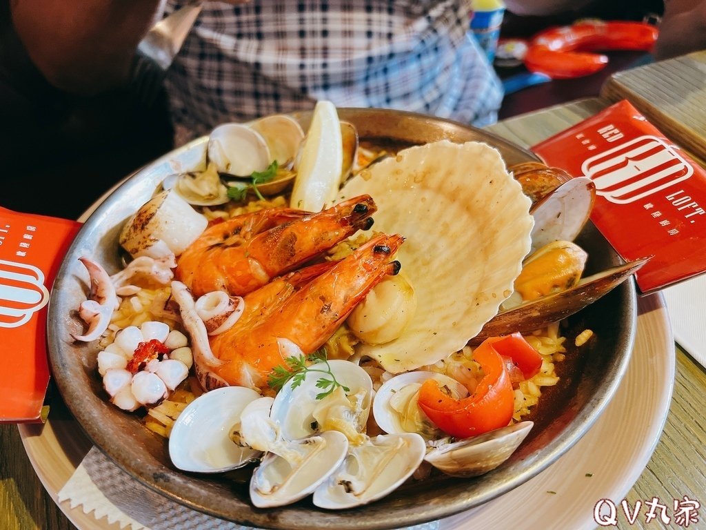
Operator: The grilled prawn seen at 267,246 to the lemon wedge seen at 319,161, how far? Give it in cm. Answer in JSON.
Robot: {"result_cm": 6.2}
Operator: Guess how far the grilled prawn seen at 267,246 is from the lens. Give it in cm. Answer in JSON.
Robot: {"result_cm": 30.4}
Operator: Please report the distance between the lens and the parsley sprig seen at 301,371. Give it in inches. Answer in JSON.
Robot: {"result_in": 10.4}
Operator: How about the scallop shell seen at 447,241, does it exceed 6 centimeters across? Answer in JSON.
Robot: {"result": true}
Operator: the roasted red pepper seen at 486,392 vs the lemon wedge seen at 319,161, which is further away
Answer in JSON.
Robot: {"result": "lemon wedge"}
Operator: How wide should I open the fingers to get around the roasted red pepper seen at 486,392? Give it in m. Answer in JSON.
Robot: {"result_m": 0.030}
